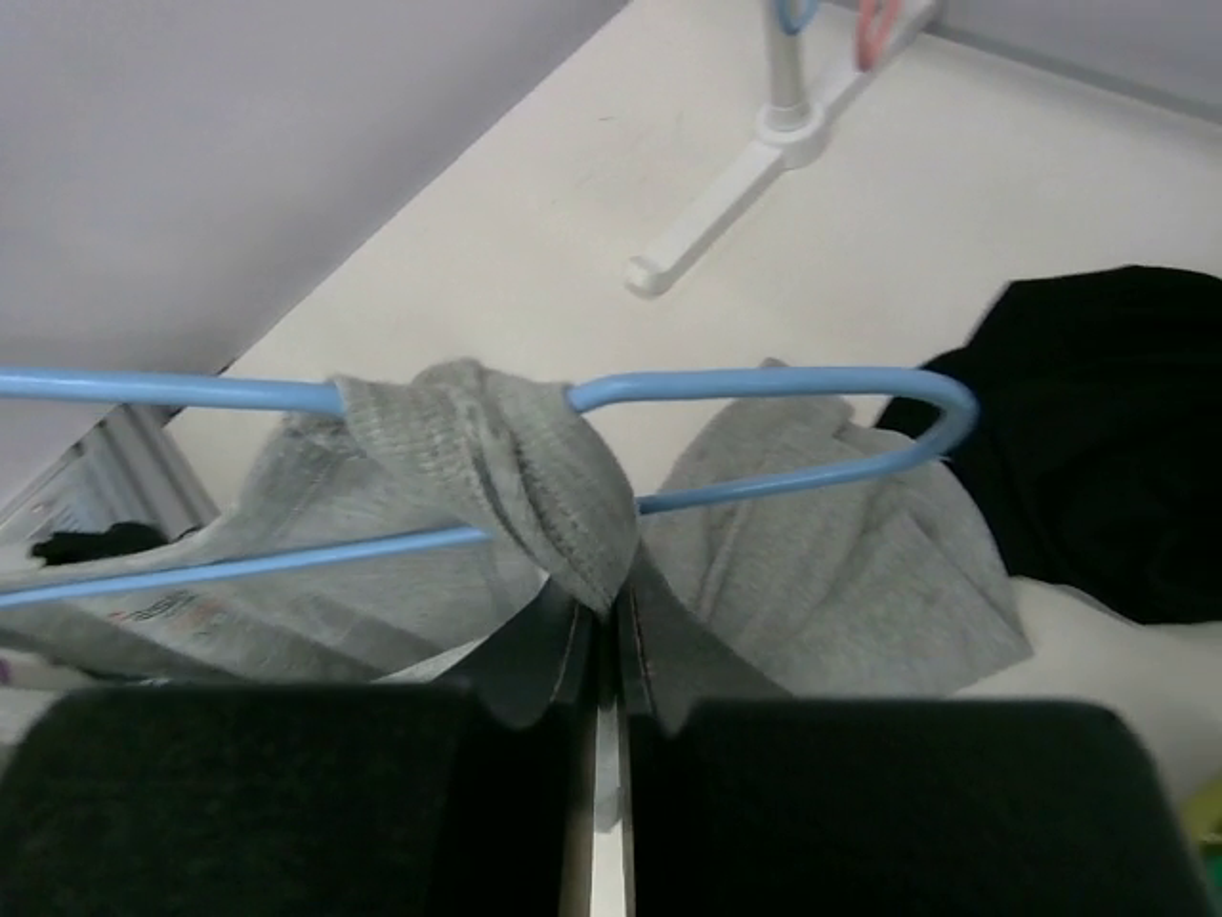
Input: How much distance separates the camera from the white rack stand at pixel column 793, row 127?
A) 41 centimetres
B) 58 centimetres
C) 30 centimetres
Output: B
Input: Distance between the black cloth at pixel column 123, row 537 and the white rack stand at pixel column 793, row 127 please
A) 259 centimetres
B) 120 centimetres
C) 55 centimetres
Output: C
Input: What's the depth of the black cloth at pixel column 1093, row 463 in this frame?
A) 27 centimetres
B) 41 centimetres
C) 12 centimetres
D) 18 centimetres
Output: B
